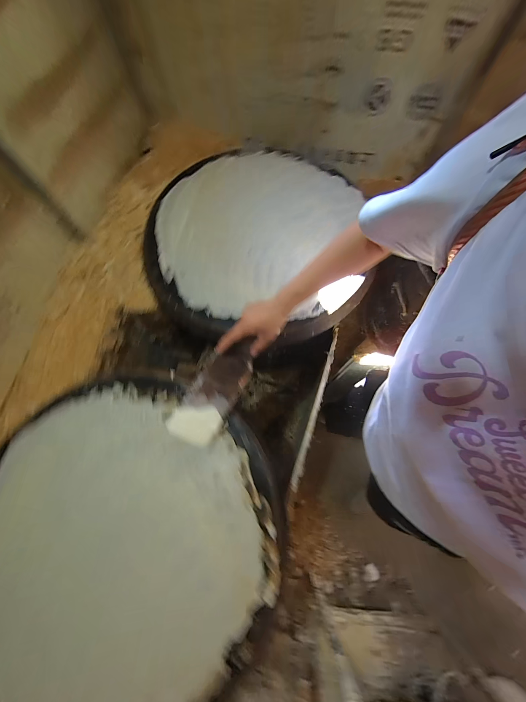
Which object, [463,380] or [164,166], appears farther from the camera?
[164,166]

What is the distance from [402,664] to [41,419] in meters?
1.14

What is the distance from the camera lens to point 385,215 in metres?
0.26

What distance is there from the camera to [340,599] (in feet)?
2.99

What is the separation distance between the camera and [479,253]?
0.17 meters

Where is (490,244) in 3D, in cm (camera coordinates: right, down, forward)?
(15.0, -7.0, 16.3)

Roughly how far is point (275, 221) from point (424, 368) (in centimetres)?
54.0

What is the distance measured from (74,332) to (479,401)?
0.87 metres

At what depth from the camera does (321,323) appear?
1.899ft

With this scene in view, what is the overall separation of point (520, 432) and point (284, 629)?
118.6 cm

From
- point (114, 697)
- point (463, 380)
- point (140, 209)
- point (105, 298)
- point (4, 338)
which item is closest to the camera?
point (463, 380)

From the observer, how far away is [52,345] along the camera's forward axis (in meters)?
0.67

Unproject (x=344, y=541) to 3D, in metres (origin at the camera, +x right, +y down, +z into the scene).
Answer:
(0.331, 0.774, 1.003)

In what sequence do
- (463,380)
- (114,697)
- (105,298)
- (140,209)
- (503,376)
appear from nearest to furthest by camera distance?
(503,376)
(463,380)
(114,697)
(105,298)
(140,209)

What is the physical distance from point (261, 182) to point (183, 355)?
787 millimetres

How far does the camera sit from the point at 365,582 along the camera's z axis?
0.93 metres

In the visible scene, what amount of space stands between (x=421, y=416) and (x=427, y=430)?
0.48 inches

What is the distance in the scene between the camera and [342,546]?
996 mm

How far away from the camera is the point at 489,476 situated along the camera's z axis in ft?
0.58

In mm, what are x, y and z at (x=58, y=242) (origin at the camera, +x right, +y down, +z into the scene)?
(-553, -292, 668)

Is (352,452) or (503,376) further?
(352,452)

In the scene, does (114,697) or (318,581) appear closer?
(114,697)

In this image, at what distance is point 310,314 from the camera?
572 millimetres
